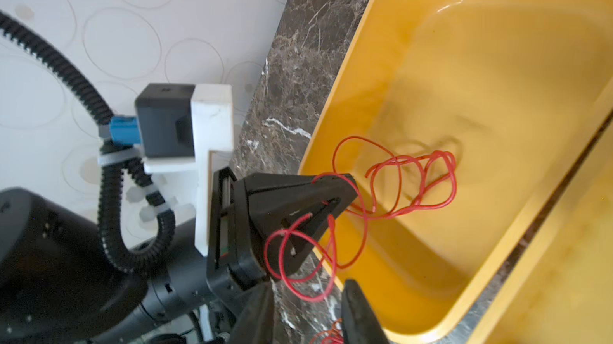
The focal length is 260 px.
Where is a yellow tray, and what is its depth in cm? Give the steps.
Pixel: (518, 15)
Edges: (363, 17), (571, 165)
Size in pixels = √((571 - 363)² + (165 - 17)²) = 255 px
Physical size ≈ 16.6 cm
Distance = focal length × physical size / size in pixels = 260 × 16.6 / 255 = 16.9 cm
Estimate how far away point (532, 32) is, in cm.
17.9
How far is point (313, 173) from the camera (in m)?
0.259
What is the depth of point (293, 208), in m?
0.174
